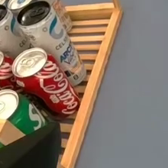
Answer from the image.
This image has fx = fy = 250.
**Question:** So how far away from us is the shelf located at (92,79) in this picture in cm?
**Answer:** 43.2 centimetres

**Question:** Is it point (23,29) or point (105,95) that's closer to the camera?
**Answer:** point (23,29)

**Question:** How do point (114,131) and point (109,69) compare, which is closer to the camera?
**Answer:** point (114,131)

